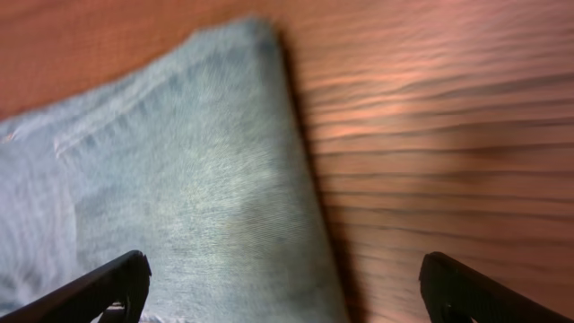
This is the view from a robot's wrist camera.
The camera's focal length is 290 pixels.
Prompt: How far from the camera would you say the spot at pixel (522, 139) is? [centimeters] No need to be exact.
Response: Approximately 12 cm

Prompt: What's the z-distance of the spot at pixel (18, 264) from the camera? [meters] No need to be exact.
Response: Approximately 0.34 m

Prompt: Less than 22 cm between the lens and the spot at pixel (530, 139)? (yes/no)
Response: Yes

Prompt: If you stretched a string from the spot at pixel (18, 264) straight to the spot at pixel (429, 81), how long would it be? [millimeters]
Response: Approximately 466 mm

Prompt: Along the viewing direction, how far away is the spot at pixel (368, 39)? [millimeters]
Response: Approximately 142 mm

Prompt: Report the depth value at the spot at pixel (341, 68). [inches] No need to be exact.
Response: Approximately 6 in

